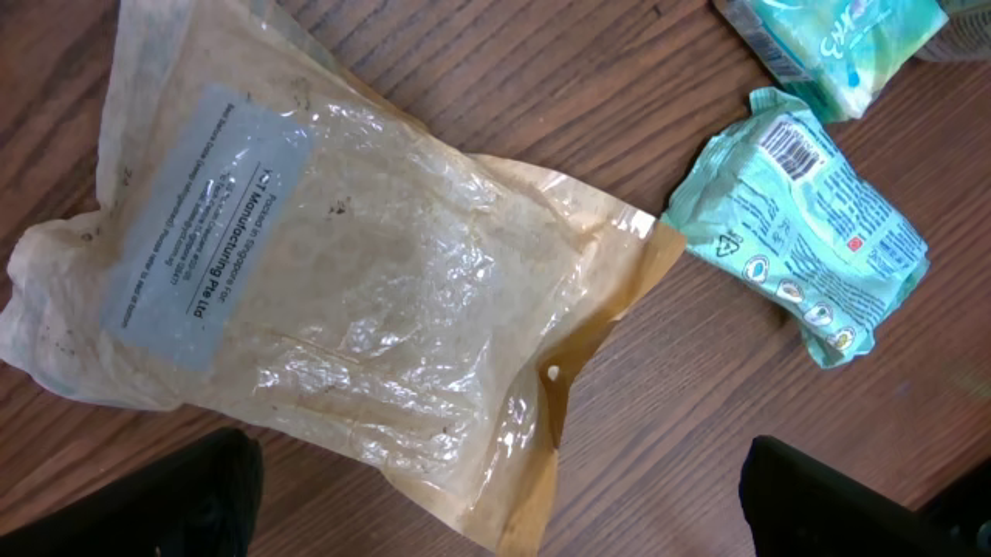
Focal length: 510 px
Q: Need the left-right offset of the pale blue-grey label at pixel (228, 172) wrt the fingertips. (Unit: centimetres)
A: Left: 7.5 cm.
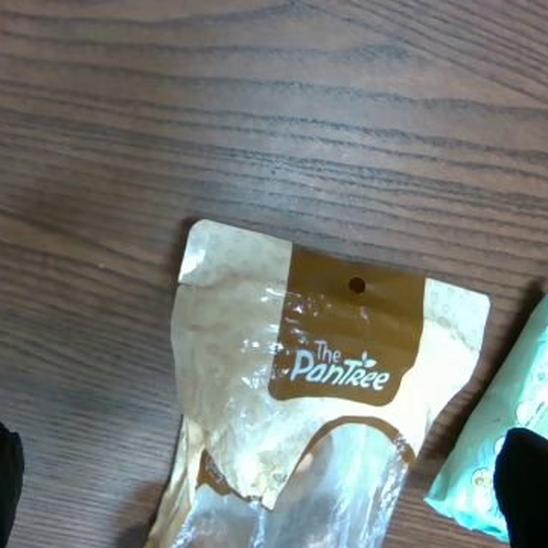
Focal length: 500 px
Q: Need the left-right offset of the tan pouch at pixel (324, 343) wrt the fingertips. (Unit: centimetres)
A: Right: 3.0 cm.
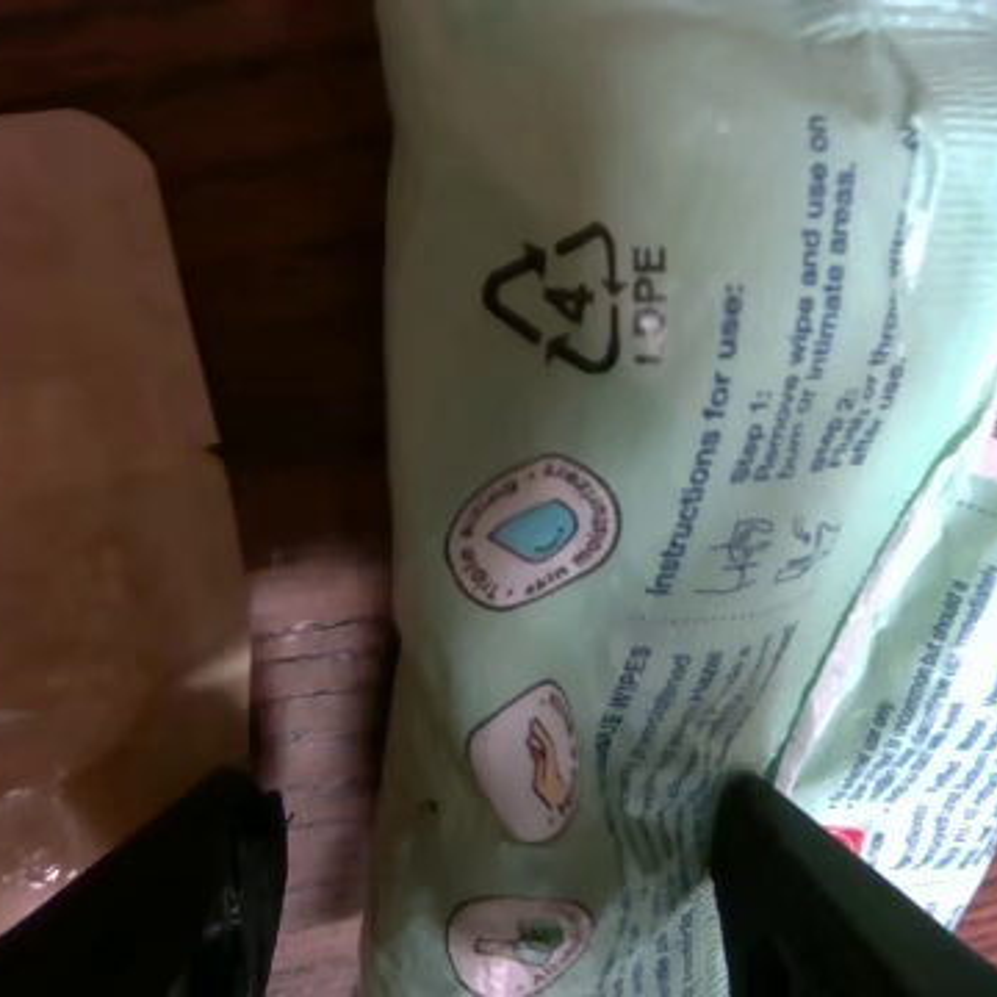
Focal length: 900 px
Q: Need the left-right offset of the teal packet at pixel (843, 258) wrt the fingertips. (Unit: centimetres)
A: Right: 2.7 cm.
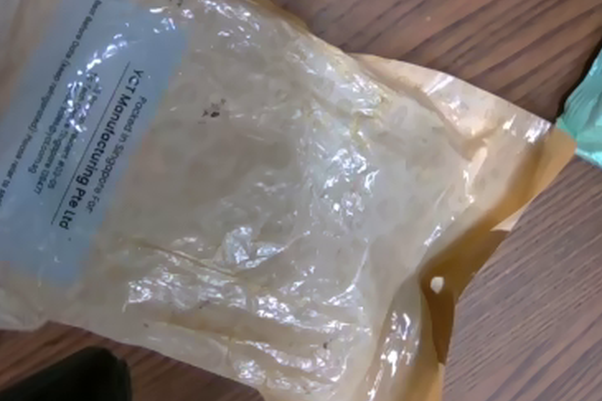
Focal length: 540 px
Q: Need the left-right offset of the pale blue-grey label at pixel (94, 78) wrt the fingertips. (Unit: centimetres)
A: Left: 7.5 cm.
